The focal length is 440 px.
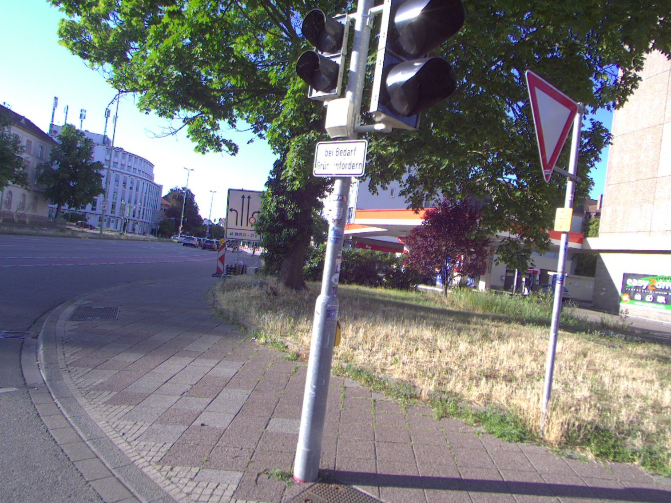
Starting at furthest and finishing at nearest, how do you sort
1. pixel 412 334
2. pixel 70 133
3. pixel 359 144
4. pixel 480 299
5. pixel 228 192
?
pixel 70 133
pixel 228 192
pixel 480 299
pixel 412 334
pixel 359 144

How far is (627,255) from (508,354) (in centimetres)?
2138

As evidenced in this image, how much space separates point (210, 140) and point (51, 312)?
5416 millimetres

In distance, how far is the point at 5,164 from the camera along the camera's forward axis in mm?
46410

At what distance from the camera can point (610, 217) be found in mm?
24788

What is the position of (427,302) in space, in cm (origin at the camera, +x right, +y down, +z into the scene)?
(294, 158, 1377)

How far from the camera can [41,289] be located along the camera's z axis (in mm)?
9964

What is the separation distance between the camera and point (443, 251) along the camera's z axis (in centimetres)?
1575

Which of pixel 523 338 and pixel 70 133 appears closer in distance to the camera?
pixel 523 338

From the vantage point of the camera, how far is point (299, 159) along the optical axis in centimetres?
772

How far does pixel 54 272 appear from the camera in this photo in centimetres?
1318

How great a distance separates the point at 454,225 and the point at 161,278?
10.6m

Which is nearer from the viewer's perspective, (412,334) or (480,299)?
(412,334)

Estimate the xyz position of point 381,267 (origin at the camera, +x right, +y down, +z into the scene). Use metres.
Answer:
(2.02, 0.68, 19.05)

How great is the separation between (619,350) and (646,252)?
1742 centimetres

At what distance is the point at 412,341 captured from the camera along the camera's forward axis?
704 cm

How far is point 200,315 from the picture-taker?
26.7ft

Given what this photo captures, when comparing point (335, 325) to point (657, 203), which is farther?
point (657, 203)

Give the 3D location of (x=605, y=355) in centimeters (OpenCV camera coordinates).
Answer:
(487, 180, 761)

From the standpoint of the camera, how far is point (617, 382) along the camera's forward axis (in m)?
5.67

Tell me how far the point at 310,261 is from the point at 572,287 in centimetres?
3414

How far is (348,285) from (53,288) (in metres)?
10.2

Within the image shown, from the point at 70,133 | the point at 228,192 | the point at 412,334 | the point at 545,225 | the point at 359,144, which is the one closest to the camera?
the point at 359,144
